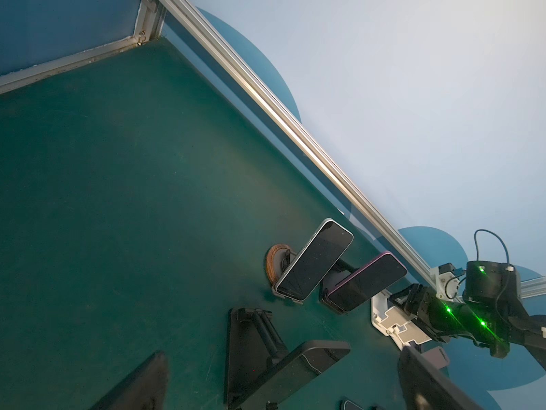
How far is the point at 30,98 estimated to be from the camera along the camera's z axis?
28.8 cm

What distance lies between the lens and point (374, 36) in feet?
1.334

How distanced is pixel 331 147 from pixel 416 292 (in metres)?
0.345

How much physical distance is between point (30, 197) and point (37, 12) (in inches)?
9.06

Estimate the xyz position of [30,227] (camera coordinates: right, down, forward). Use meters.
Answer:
(-0.236, 0.021, 0.235)

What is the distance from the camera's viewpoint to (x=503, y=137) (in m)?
0.443

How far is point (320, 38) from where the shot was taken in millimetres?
429

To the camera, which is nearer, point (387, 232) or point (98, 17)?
point (98, 17)

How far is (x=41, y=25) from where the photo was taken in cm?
32.3

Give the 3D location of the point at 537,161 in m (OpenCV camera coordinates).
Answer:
(0.552, -0.086, 0.452)

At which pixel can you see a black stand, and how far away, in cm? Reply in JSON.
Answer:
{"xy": [250, 337], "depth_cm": 31.6}

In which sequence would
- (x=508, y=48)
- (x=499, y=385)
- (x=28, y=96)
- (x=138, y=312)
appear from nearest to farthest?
(x=138, y=312), (x=28, y=96), (x=508, y=48), (x=499, y=385)

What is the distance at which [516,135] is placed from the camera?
43.5cm

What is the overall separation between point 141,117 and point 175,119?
53 mm

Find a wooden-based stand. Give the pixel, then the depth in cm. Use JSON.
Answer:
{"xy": [275, 262], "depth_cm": 39.6}

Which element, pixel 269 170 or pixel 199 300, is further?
pixel 269 170

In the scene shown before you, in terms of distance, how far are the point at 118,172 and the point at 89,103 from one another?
0.332 feet

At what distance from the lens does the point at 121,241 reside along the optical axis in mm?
277

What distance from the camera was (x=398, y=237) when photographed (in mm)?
611
